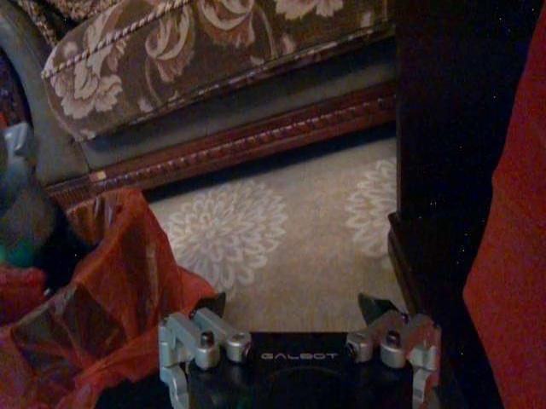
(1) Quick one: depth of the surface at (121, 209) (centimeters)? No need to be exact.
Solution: 40 centimeters
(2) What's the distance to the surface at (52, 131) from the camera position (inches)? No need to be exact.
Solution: 33 inches
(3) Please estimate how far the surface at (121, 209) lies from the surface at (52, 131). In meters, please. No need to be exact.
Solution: 0.66 meters
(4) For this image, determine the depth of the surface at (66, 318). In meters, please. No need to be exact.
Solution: 0.30 meters
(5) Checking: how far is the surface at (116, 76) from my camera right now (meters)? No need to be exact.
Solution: 0.71 meters
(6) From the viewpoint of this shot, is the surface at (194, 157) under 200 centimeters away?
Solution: yes
